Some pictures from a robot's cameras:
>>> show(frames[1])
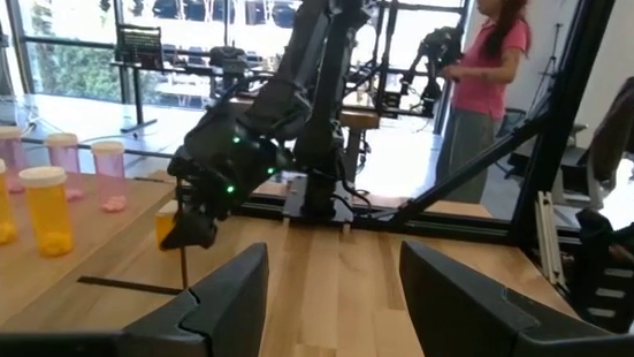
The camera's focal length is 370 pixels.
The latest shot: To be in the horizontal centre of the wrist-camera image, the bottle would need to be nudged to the right.
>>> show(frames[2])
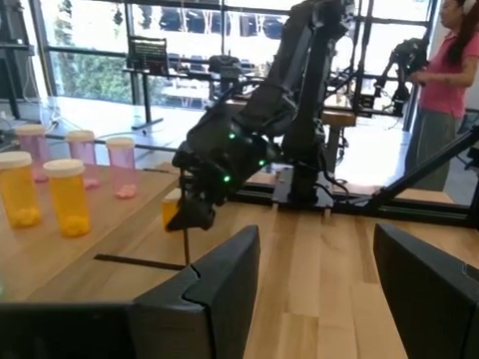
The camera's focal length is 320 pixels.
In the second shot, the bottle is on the left.
